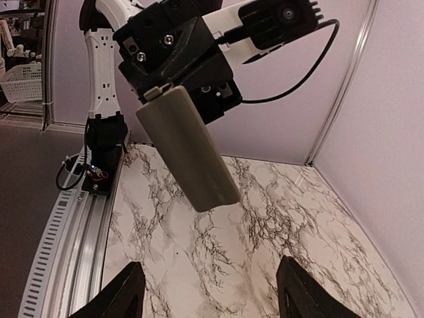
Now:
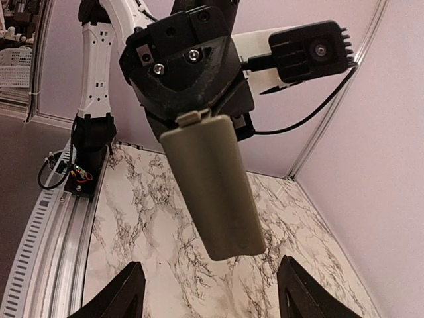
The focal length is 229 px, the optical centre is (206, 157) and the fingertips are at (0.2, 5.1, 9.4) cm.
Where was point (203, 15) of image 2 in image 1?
[173, 3]
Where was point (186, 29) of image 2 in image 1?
[161, 17]
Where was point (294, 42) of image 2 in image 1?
[262, 11]
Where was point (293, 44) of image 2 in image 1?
[261, 12]
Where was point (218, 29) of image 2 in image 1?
[189, 12]
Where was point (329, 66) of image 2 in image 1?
[300, 27]
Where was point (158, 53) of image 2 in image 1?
[141, 43]
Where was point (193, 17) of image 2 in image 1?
[165, 6]
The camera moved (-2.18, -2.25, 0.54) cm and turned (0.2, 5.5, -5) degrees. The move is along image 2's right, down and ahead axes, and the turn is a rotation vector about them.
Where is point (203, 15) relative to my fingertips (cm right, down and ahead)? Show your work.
In image 1: (173, 3)
Lens distortion: too large to triangulate
Estimated depth ≈ 12.1 cm
Right of the camera ≈ -0.2 cm
Down from the camera ≈ -8.6 cm
From the fingertips = (right, down, depth) - fingertips = (-0.2, -8.6, 12.1) - (0.2, 5.1, 9.4) = (-0.4, -13.7, 2.7) cm
Is that point where the fingertips would close? no
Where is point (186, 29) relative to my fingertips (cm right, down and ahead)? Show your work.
In image 1: (161, 17)
Lens distortion: too large to triangulate
Estimated depth ≈ 12.6 cm
Right of the camera ≈ -1.3 cm
Down from the camera ≈ -7.9 cm
From the fingertips = (right, down, depth) - fingertips = (-1.3, -7.9, 12.6) - (0.2, 5.1, 9.4) = (-1.5, -13.0, 3.2) cm
Is that point where the fingertips would close? no
